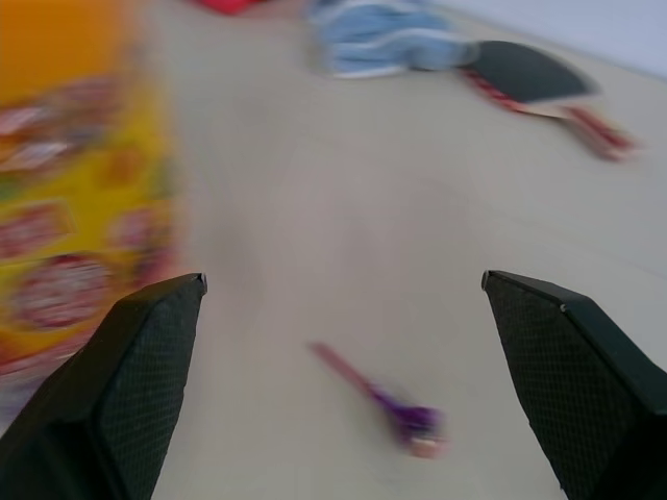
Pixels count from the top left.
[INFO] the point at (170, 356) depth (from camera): 79 millimetres
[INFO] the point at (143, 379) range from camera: 68 millimetres
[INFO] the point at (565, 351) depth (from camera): 71 millimetres
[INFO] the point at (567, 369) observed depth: 70 millimetres
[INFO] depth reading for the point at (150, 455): 69 millimetres
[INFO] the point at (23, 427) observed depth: 54 millimetres
